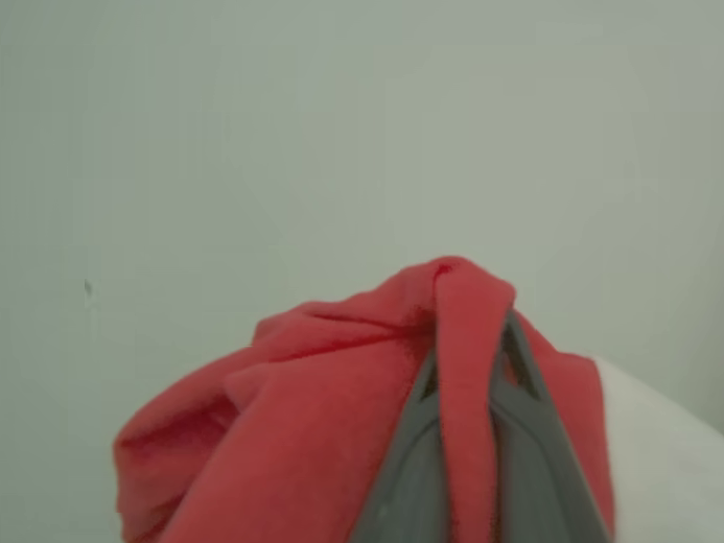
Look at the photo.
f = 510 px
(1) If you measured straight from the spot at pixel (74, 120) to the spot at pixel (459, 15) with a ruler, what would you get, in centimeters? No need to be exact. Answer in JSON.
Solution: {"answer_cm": 30}
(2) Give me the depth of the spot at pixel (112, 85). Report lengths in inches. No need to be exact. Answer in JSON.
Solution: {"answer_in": 15}
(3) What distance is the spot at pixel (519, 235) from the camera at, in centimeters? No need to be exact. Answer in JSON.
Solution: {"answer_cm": 50}
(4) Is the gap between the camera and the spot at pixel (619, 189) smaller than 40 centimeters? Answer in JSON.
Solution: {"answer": false}
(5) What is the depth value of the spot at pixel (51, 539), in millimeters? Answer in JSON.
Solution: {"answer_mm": 442}
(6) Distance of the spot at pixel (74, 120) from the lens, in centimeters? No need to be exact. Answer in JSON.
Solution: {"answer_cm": 39}
